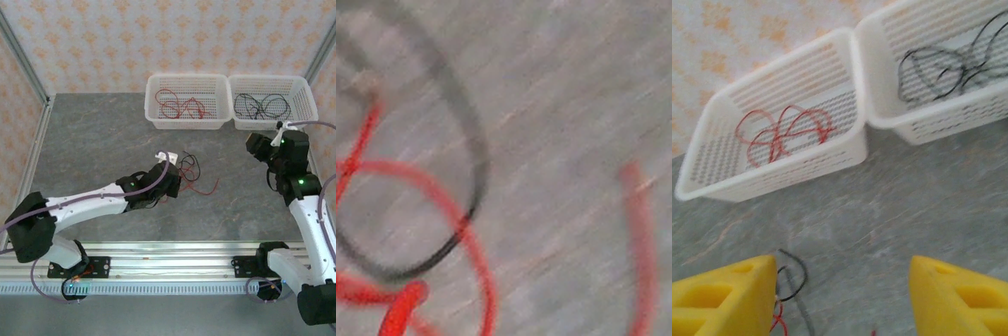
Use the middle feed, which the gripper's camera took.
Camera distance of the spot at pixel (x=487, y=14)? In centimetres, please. roughly 30.8cm
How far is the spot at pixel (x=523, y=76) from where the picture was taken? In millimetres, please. roughly 300mm
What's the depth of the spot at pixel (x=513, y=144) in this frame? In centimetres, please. roughly 28.4cm
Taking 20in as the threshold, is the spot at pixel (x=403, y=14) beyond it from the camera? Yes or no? no
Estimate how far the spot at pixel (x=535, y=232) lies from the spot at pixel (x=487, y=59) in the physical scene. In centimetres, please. roughly 8.0cm
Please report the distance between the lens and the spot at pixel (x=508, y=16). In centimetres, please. roughly 31.2cm
